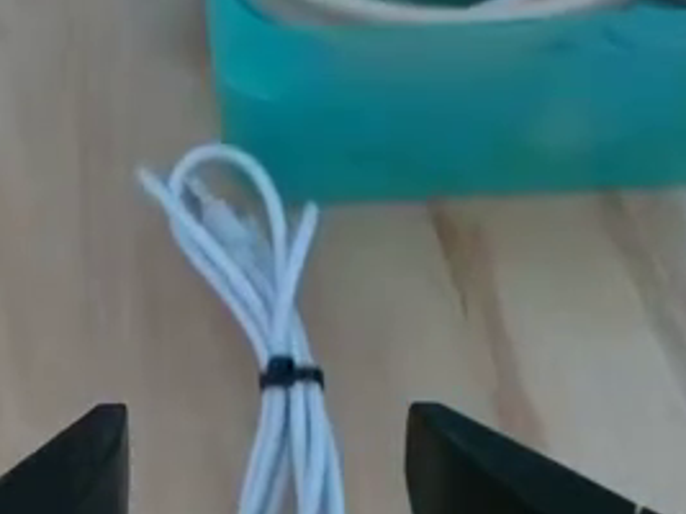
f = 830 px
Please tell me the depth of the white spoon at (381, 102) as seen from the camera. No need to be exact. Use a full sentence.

I can't answer that: there isn't a white spoon in the photo.

Does the photo show a teal tray?

Yes.

